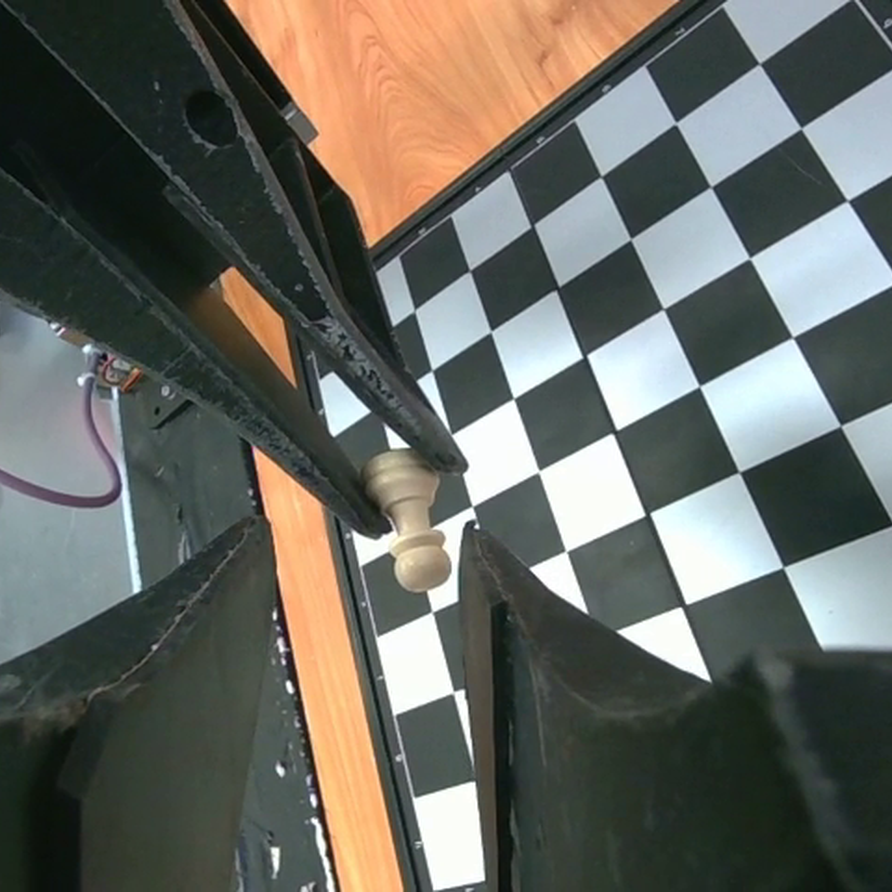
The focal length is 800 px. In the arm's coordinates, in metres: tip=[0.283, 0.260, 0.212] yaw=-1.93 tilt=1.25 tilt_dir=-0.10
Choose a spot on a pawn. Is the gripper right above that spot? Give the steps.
Pawn: pixel (400, 478)
Going straight down, the gripper lands at: (688, 602)
Offset right in the picture ~ 0.004 m
Offset up in the picture ~ 0.012 m
Picture right, in the arm's axes = (cos(yaw), sin(yaw)) = (cos(-1.93), sin(-1.93)) = (-0.352, -0.936)
Picture up, in the arm's axes = (-sin(yaw), cos(yaw)) = (0.936, -0.352)
Move = offset right * picture right + offset up * picture up = 0.004 * (-0.352, -0.936) + 0.012 * (0.936, -0.352) = (0.010, -0.008) m
New position = tip + move = (0.283, 0.260) + (0.010, -0.008) = (0.293, 0.252) m
Length of the move = sqrt(0.010**2 + (-0.008)**2) = 0.013 m
Lined up (within 0.02 m)? 0.013 < 0.02, so yes
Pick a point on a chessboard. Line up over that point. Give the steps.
Chessboard: pixel (794, 363)
Going straight down, the gripper lands at: (688, 602)
Offset right in the picture ~ 0.046 m
Offset up in the picture ~ 0.078 m
Picture right, in the arm's axes = (cos(yaw), sin(yaw)) = (cos(-1.93), sin(-1.93)) = (-0.352, -0.936)
Picture up, in the arm's axes = (-sin(yaw), cos(yaw)) = (0.936, -0.352)
Move = offset right * picture right + offset up * picture up = 0.046 * (-0.352, -0.936) + 0.078 * (0.936, -0.352) = (0.057, -0.071) m
New position = tip + move = (0.283, 0.260) + (0.057, -0.071) = (0.340, 0.189) m
Length of the move = sqrt(0.057**2 + (-0.071)**2) = 0.091 m
Lined up already (within 0.02 m)? 0.091 >= 0.02, so no
